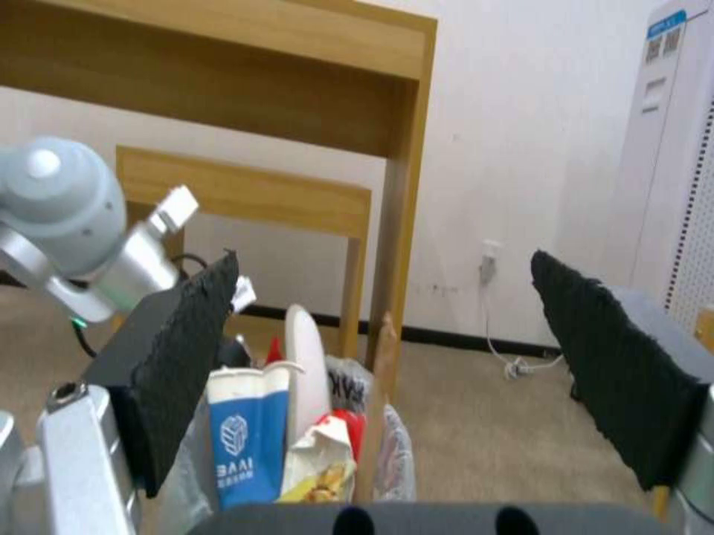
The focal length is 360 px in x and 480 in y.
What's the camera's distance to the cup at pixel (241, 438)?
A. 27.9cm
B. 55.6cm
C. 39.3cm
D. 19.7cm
C. 39.3cm

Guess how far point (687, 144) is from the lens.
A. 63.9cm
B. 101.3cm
B. 101.3cm

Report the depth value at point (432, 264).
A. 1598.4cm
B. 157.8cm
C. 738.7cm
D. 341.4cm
B. 157.8cm

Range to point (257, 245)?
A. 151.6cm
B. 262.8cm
A. 151.6cm

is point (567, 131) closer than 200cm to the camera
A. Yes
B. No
A. Yes

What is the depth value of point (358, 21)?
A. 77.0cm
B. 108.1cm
A. 77.0cm

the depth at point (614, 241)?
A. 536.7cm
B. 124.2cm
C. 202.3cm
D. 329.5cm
B. 124.2cm

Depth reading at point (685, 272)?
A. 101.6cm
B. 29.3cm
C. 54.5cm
A. 101.6cm

